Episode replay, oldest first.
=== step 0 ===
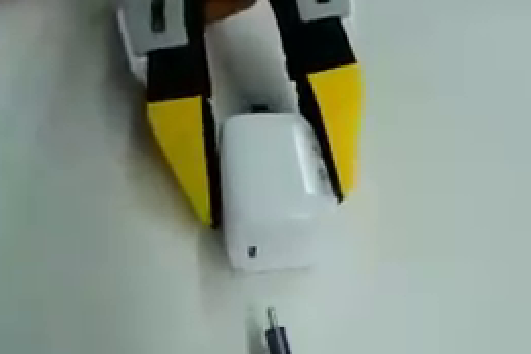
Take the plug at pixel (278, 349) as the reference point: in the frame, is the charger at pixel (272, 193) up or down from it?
up

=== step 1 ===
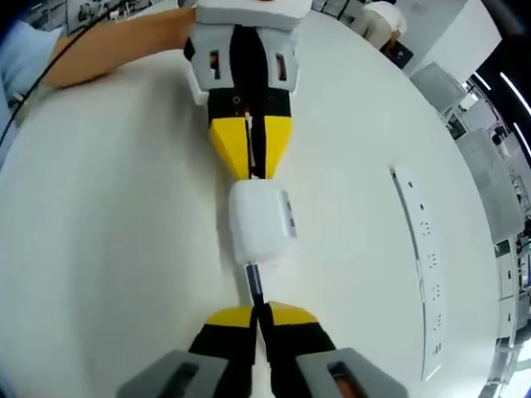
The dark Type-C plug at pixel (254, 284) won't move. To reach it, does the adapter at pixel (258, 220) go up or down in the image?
down

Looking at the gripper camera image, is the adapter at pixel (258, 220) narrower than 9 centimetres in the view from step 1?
yes

